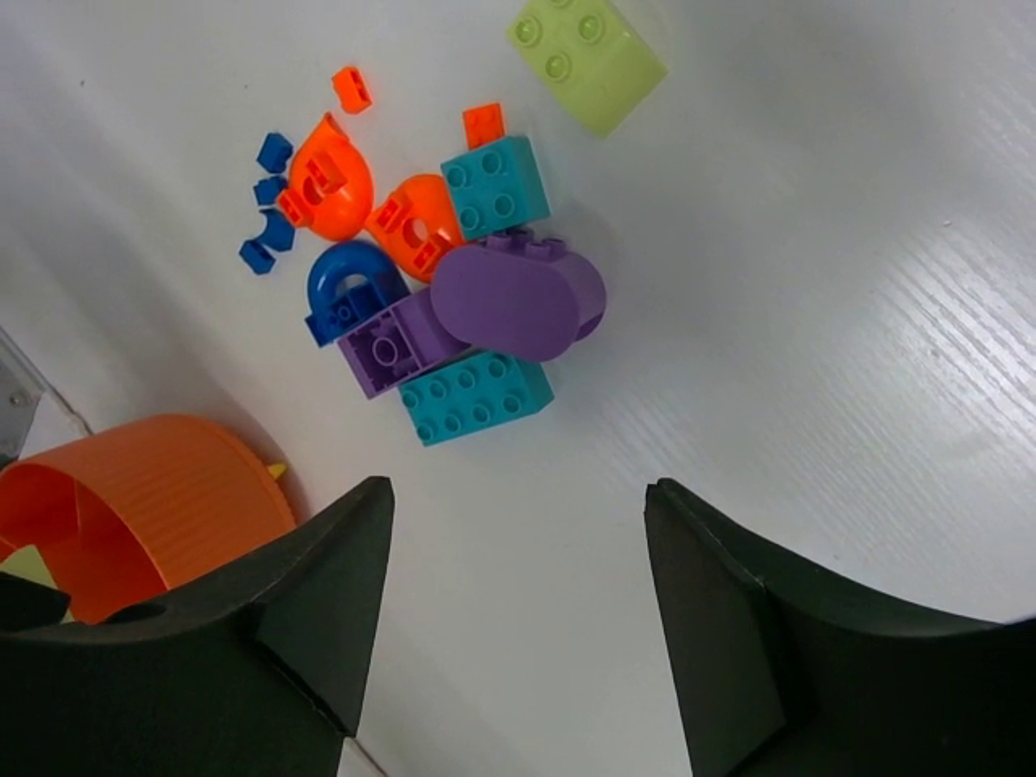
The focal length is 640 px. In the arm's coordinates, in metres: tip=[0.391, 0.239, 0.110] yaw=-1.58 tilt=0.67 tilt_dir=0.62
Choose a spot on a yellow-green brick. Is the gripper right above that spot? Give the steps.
Yellow-green brick: pixel (577, 44)
Where the gripper would land: (650, 358)
Error right in the image ≈ -0.026 m
Error up in the image ≈ 0.112 m
Image right, in the arm's axes = (cos(yaw), sin(yaw)) = (cos(-1.58), sin(-1.58)) = (-0.009, -1.000)
Image up, in the arm's axes = (-sin(yaw), cos(yaw)) = (1.000, -0.009)
Move = error right × image right + error up × image up = -0.026 × (-0.009, -1.000) + 0.112 × (1.000, -0.009) = (0.112, 0.025) m
Target = tip + move = (0.391, 0.239) + (0.112, 0.025) = (0.503, 0.264) m
Distance to move = √(0.112² + 0.025²) = 0.115 m
Lined up (within 0.02 m)? 0.115 ≥ 0.02, so no
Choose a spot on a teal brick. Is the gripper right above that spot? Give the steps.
Teal brick: pixel (491, 389)
Where the gripper would land: (650, 358)
Error right in the image ≈ -0.063 m
Error up in the image ≈ -0.016 m
Image right, in the arm's axes = (cos(yaw), sin(yaw)) = (cos(-1.58), sin(-1.58)) = (-0.009, -1.000)
Image up, in the arm's axes = (-sin(yaw), cos(yaw)) = (1.000, -0.009)
Move = error right × image right + error up × image up = -0.063 × (-0.009, -1.000) + (-0.016) × (1.000, -0.009) = (-0.015, 0.063) m
Target = tip + move = (0.391, 0.239) + (-0.015, 0.063) = (0.376, 0.302) m
Distance to move = √((-0.015)² + 0.063²) = 0.065 m
Lined up (within 0.02 m)? 0.065 ≥ 0.02, so no
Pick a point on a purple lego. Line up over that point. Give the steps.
Purple lego: pixel (515, 295)
Where the gripper would land: (650, 358)
Error right in the image ≈ -0.045 m
Error up in the image ≈ 0.028 m
Image right, in the arm's axes = (cos(yaw), sin(yaw)) = (cos(-1.58), sin(-1.58)) = (-0.009, -1.000)
Image up, in the arm's axes = (-sin(yaw), cos(yaw)) = (1.000, -0.009)
Move = error right × image right + error up × image up = -0.045 × (-0.009, -1.000) + 0.028 × (1.000, -0.009) = (0.028, 0.045) m
Target = tip + move = (0.391, 0.239) + (0.028, 0.045) = (0.419, 0.284) m
Distance to move = √(0.028² + 0.045²) = 0.053 m
Lined up before the move (within 0.02 m)? 0.053 ≥ 0.02, so no
